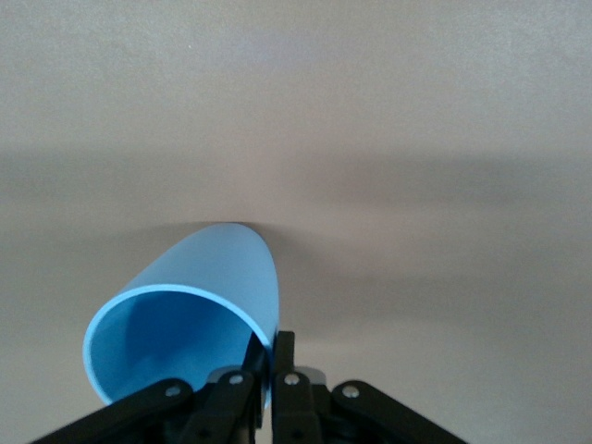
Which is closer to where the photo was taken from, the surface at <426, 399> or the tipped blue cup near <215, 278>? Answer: The tipped blue cup near <215, 278>
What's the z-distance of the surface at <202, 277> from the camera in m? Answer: Around 0.135 meters
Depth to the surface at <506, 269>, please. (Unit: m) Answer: Around 0.241 meters
